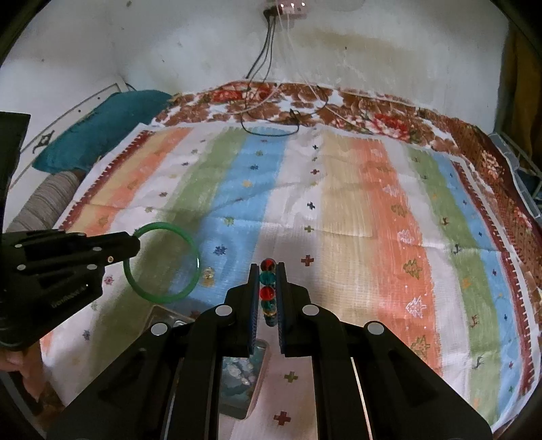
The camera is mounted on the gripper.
How far away from the viewer does the point at (305,264) sit in cm? -> 30.6 cm
What's the depth to the point at (224,393) in cm? -> 18.5 cm
Looking at this photo, what's the depth of the point at (221,106) in cm? -> 73.3 cm
